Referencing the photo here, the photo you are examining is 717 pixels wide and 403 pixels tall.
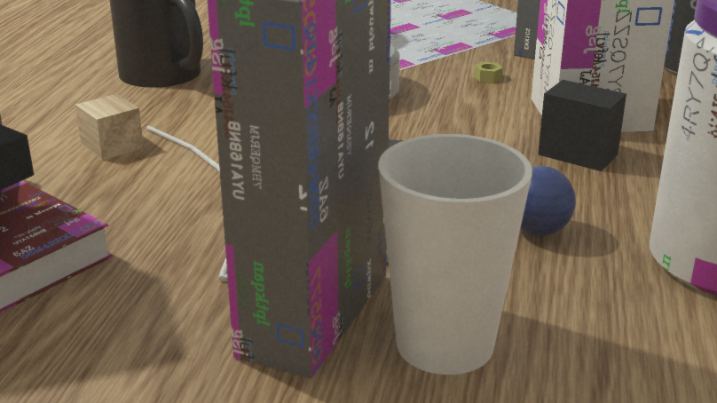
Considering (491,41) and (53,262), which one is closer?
(53,262)

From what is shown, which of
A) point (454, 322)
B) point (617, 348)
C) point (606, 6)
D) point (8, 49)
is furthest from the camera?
point (8, 49)

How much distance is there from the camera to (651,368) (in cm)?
45.3

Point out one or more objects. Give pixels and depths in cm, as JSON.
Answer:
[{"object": "block", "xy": [581, 124], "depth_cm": 62.7}, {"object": "mug", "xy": [155, 29], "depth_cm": 73.7}, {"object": "ball", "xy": [547, 202], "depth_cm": 53.5}, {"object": "cup", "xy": [451, 244], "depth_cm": 40.7}]

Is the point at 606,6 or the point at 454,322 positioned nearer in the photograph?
the point at 454,322

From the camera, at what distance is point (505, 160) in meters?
0.441

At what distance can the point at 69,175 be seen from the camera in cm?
62.6

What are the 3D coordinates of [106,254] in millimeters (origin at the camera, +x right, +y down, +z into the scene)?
(-139, 29, 537)

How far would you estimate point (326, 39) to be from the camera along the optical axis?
38.9 centimetres

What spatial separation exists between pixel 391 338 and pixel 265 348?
0.064 metres

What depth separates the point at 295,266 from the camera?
41.9 cm

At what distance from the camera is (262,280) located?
1.410 feet

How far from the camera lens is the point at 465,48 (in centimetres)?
84.0

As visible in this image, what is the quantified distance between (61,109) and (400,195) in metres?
0.400

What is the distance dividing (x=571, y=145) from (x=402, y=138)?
0.116 metres

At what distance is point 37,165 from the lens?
25.14 inches

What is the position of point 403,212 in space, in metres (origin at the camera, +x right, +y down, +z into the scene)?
(0.019, 0.005, 0.409)

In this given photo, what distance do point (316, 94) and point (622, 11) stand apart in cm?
32.8
